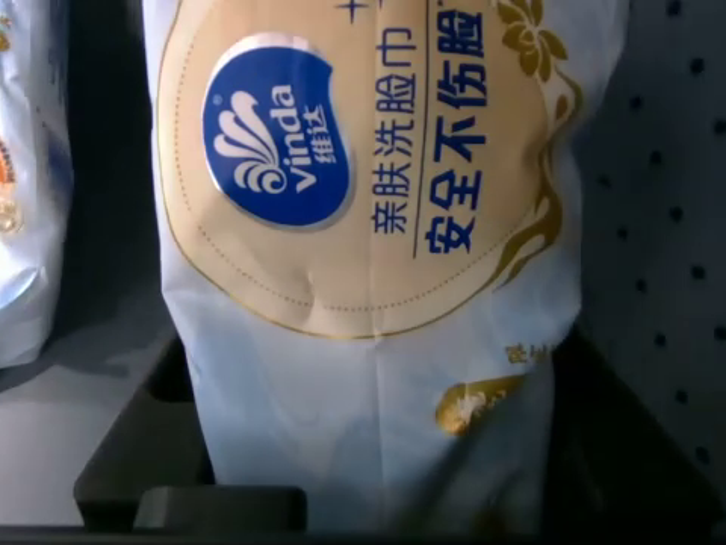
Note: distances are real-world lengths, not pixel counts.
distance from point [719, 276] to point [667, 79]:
87 mm
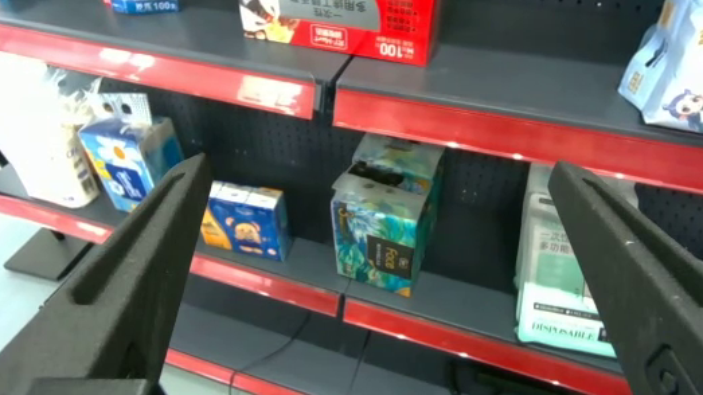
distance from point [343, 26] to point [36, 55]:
410 mm
